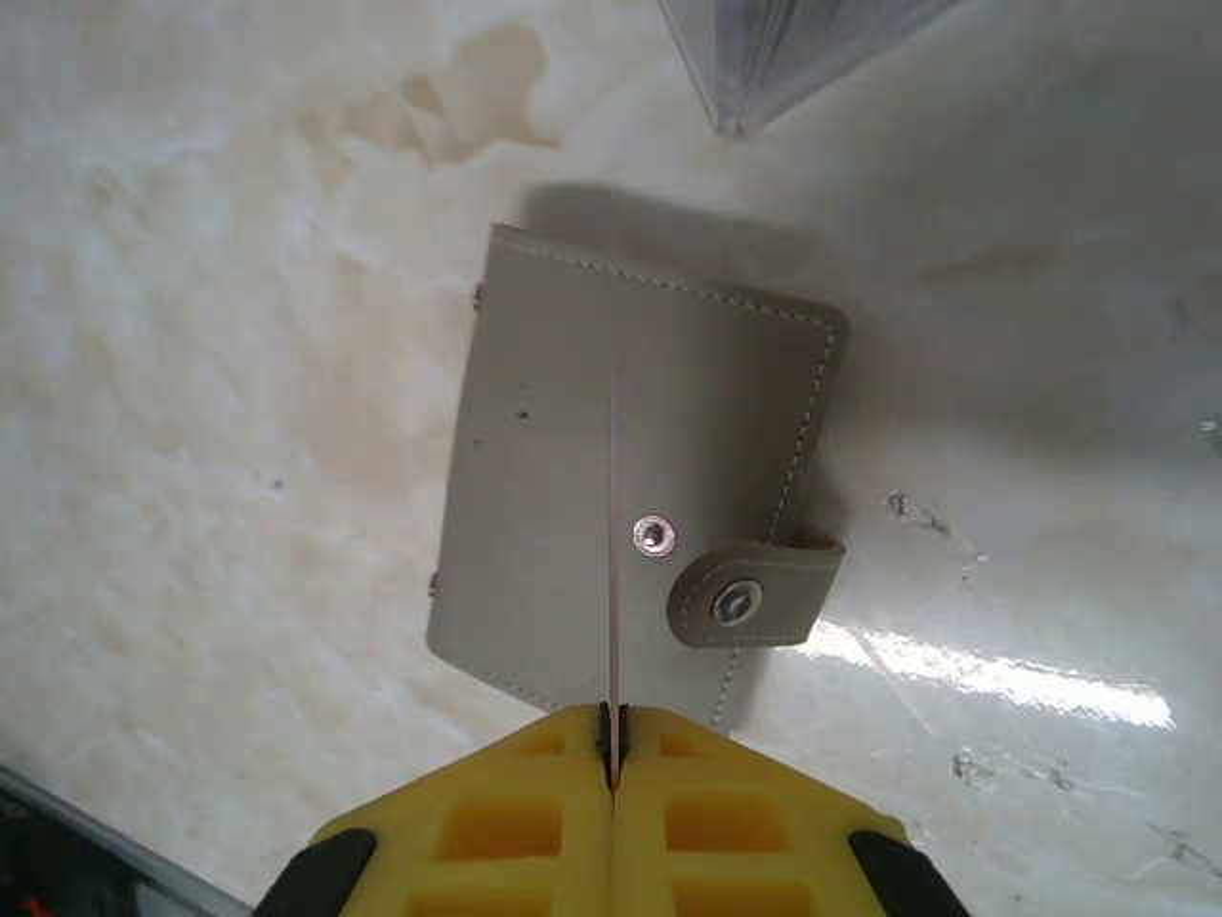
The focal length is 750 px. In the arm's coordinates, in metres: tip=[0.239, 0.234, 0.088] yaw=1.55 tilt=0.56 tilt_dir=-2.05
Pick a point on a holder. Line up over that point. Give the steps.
Holder: at (556, 480)
Spot straight below the gripper: (735, 625)
Error right in the picture: about -0.045 m
Error up in the picture: about 0.018 m
Picture right, in the arm's axes = (cos(yaw), sin(yaw)) = (cos(1.55), sin(1.55)) = (0.021, 1.000)
Picture up, in the arm's axes = (-sin(yaw), cos(yaw)) = (-1.000, 0.021)
Move = error right * picture right + error up * picture up = -0.045 * (0.021, 1.000) + 0.018 * (-1.000, 0.021) = (-0.019, -0.045) m
Target = tip + move = (0.239, 0.234) + (-0.019, -0.045) = (0.220, 0.189) m
Length of the move = sqrt((-0.019)^2 + (-0.045)^2) = 0.049 m
Lined up already (within 0.02 m)? 0.049 >= 0.02, so no
